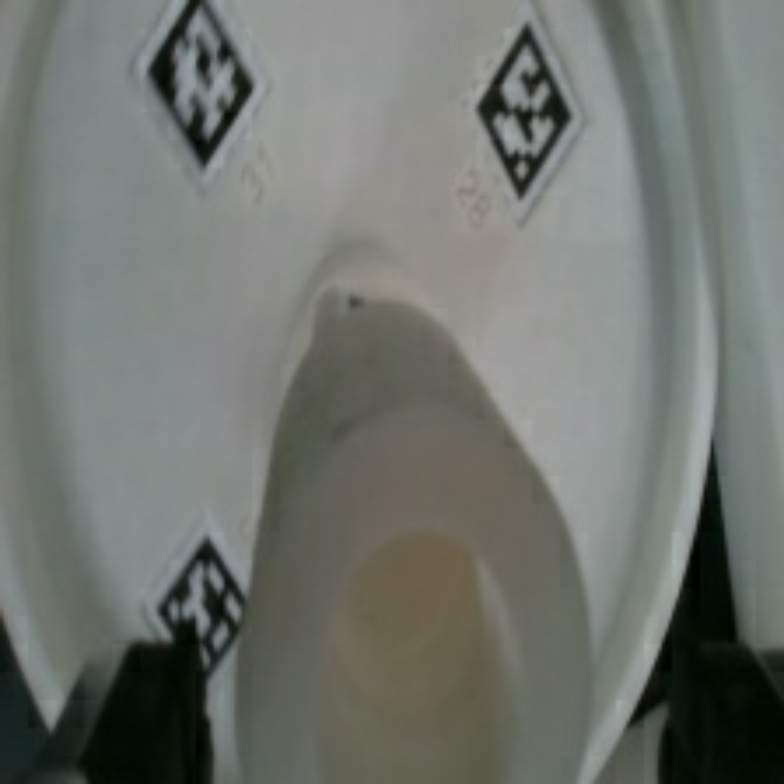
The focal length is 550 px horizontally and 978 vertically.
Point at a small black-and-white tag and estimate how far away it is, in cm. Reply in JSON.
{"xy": [530, 117], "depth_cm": 15.7}
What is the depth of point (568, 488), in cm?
17.2
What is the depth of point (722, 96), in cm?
14.1
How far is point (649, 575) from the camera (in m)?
0.172
